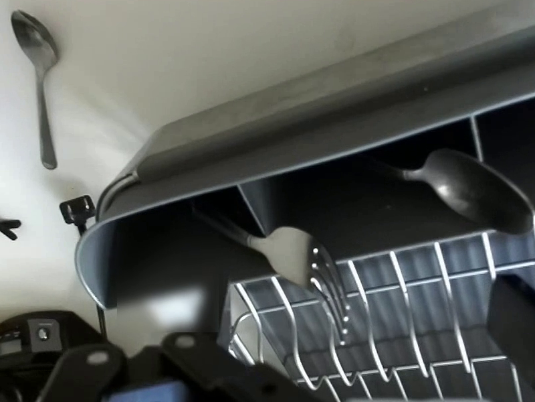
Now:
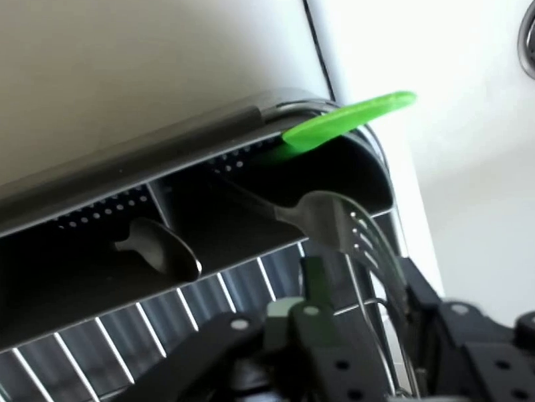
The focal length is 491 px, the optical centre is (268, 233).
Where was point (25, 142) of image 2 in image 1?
[276, 38]
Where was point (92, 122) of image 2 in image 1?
[347, 13]
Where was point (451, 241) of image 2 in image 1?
out of view
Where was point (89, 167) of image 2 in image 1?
[386, 87]
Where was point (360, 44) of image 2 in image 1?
out of view
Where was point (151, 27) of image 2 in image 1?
out of view
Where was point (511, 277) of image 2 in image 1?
out of view
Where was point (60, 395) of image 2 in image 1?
[294, 290]
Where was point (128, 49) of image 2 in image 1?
out of view
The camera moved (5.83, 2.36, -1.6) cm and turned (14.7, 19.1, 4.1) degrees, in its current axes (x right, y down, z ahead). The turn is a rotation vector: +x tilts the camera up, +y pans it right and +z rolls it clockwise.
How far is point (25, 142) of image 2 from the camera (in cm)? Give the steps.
Same point in image 1: (276, 38)
Lens distortion: small
With the camera's turn undone = (276, 38) rotated by (-14.7, -19.1, -4.1) degrees = (102, 173)
Shift in x = 102 - 25 = 77 px
Pixels from centre = 102 - 268 = -166 px
Depth = (focal length · move right - pixels from centre · move ahead) / shift = (491 · 5.83 - (-166) · (-1.6)) / 77 = (2862.53 - 265.6) / 77 = 2596.93 / 77 = 33.7 cm
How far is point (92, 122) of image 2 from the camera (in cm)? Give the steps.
Same point in image 1: (347, 13)
Lens distortion: small
With the camera's turn undone = (347, 13) rotated by (-14.7, -19.1, -4.1) degrees = (171, 152)
Shift in x = 171 - 92 = 79 px
Pixels from centre = 171 - 268 = -97 px
Depth = (focal length · move right - pixels from centre · move ahead) / shift = (491 · 5.83 - (-97) · (-1.6)) / 79 = (2862.53 - 155.2) / 79 = 2707.33 / 79 = 34.3 cm
